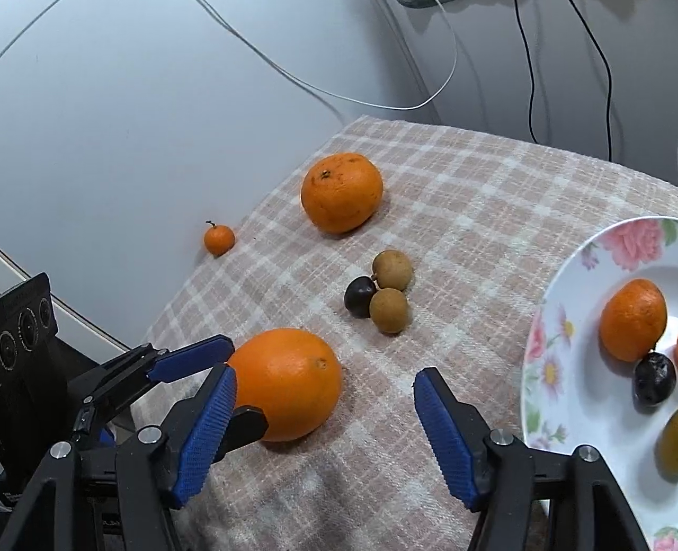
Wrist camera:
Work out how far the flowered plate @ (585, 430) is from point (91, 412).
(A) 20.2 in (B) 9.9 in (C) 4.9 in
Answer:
B
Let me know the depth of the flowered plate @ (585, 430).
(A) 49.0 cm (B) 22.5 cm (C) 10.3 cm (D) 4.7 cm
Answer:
C
